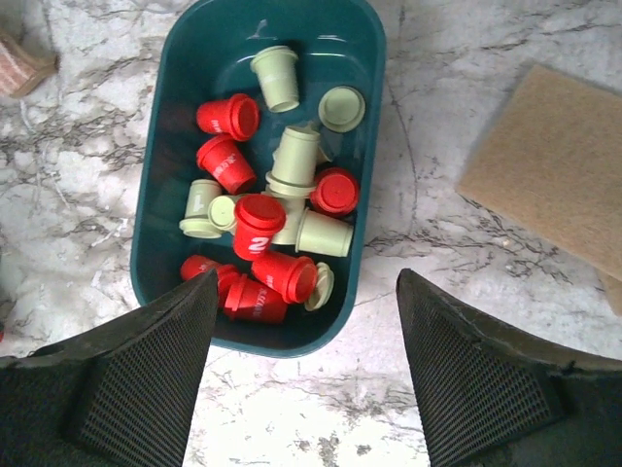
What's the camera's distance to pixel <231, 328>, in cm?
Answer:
27.0 cm
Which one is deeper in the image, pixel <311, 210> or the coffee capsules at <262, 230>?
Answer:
pixel <311, 210>
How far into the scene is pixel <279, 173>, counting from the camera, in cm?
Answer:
26.3 cm
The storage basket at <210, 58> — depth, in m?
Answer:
0.311 m
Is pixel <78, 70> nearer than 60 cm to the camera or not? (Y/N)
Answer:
Y
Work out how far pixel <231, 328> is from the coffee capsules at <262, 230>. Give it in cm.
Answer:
7.6 cm
